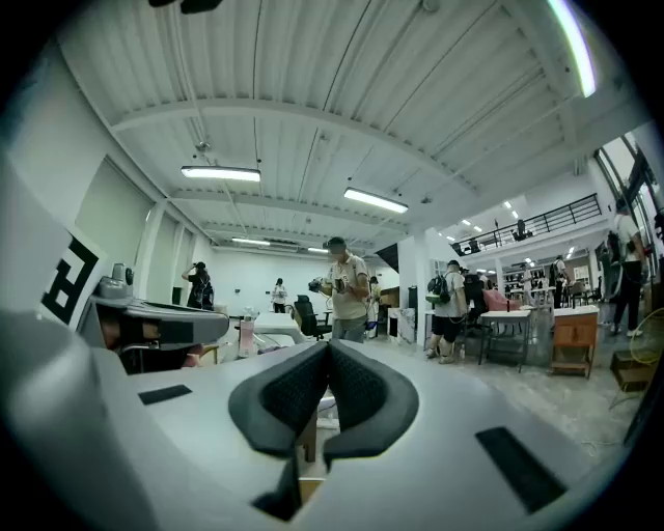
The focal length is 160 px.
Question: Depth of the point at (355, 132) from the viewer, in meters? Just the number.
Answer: 1.300

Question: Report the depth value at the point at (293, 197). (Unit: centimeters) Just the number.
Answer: 281.4

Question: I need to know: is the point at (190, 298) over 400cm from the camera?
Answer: no

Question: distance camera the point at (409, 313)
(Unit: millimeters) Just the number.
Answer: 3119

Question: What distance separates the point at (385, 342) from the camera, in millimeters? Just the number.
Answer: 3110

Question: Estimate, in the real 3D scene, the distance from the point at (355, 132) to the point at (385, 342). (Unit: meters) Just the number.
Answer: 3.696

